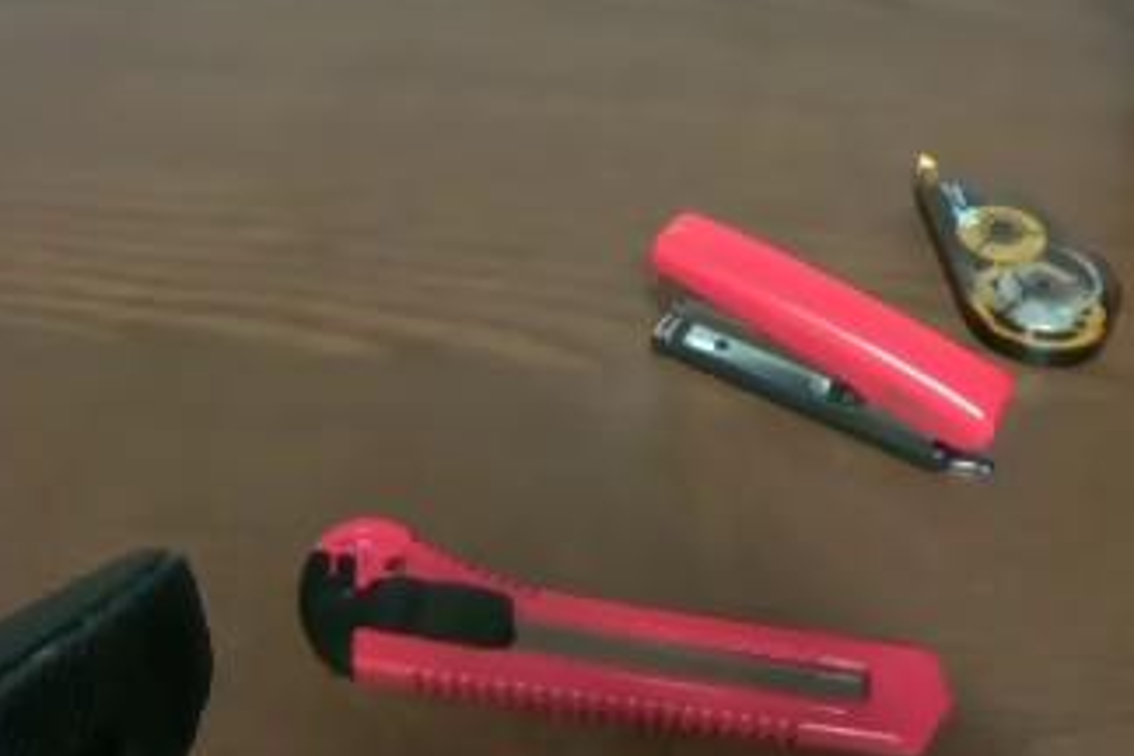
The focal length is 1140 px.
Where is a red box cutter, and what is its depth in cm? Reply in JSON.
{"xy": [421, 624], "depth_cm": 24.6}
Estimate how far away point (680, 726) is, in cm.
24.3
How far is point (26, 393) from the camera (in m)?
0.31
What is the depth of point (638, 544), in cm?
28.1
